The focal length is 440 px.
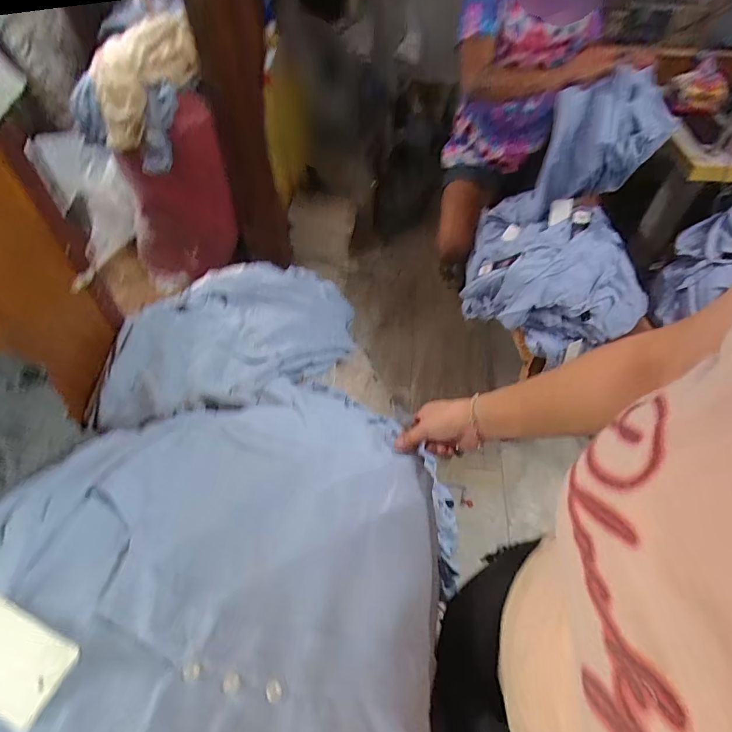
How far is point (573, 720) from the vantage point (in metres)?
0.23

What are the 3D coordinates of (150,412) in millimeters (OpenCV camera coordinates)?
(-316, 70, 645)

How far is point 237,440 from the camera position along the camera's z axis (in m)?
0.46

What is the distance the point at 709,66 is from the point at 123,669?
6.236ft

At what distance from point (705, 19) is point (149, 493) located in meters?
2.37

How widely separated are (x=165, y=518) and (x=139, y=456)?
79 millimetres

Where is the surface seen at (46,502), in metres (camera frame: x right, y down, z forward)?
(-0.258, 0.111, 0.355)

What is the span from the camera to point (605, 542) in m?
0.20

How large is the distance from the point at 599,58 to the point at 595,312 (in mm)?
660

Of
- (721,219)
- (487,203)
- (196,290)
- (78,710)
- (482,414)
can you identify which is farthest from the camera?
(487,203)

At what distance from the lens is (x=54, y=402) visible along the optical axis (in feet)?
1.53

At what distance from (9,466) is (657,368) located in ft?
1.76

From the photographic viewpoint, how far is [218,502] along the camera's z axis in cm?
39.4

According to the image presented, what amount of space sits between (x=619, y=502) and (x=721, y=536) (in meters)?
0.04

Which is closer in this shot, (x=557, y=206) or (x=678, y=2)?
(x=557, y=206)

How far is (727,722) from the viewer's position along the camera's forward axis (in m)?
0.14

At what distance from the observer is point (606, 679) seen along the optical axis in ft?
0.60

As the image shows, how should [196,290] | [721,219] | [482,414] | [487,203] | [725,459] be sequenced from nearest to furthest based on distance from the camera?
[725,459] → [482,414] → [196,290] → [721,219] → [487,203]

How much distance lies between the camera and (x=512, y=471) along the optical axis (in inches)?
50.60

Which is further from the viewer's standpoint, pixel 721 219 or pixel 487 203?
pixel 487 203

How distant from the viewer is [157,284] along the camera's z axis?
1950 mm

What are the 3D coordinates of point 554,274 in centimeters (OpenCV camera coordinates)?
(45.6, -22.0, 105.4)
